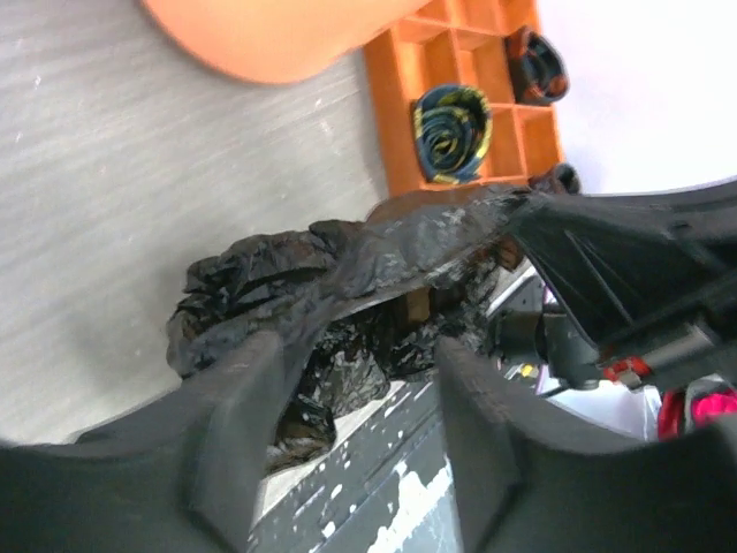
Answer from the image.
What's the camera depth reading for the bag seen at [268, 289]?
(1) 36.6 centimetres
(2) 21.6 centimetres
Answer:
(2) 21.6 centimetres
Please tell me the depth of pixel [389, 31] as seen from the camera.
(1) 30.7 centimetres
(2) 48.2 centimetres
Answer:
(2) 48.2 centimetres
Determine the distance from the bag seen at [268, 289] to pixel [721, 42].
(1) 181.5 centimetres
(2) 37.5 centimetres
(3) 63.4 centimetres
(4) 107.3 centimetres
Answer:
(3) 63.4 centimetres
